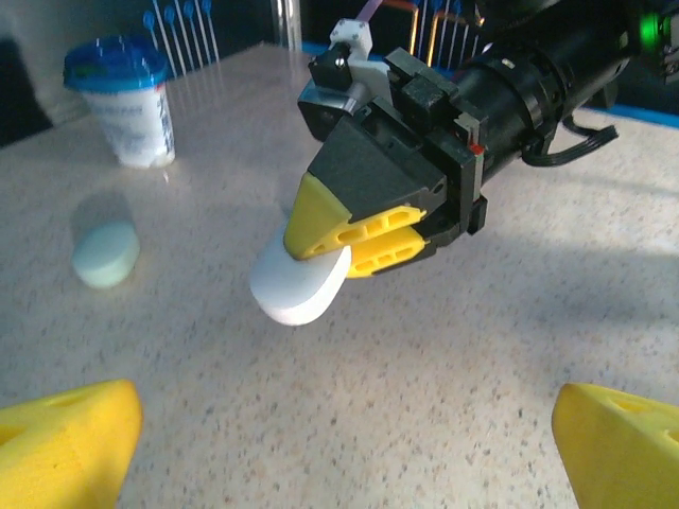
Q: Which is nearer to us in this shot, pixel (427, 59) or pixel (234, 237)? Reply in plain English.
A: Depth-wise, of pixel (427, 59) and pixel (234, 237), the nearer is pixel (234, 237).
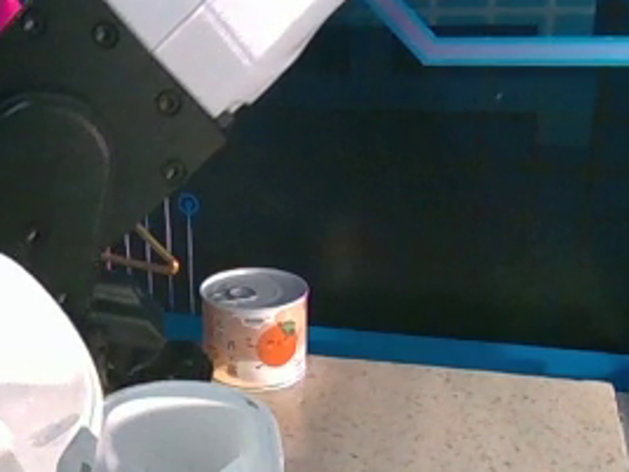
Q: Which is nearer to us in this shot, pixel (188, 325) or pixel (245, 334)? Reply in plain English.
A: Depth-wise, of pixel (188, 325) and pixel (245, 334), the nearer is pixel (245, 334).
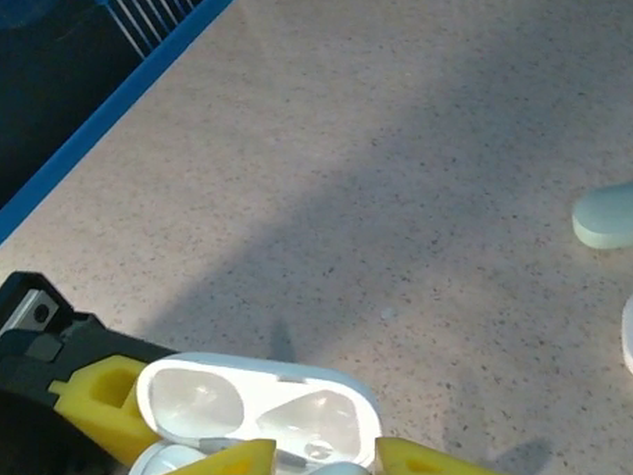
Q: Which is nearer to us in this shot, pixel (131, 64) or pixel (99, 271)? Reply in plain English.
A: Depth-wise, of pixel (131, 64) and pixel (99, 271), the nearer is pixel (99, 271).
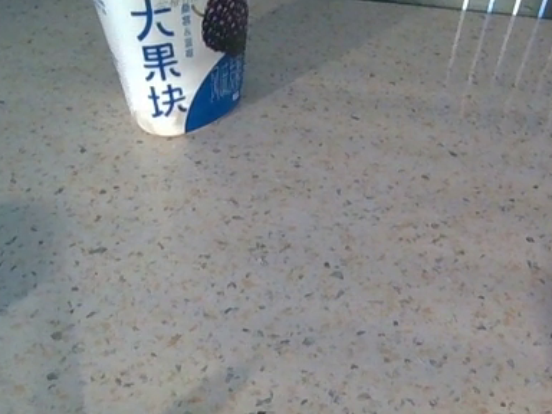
Q: Which is nearer to us in this shot, pixel (348, 98) or pixel (362, 22)? Reply in plain English.
A: Depth-wise, of pixel (348, 98) and pixel (362, 22), the nearer is pixel (348, 98).
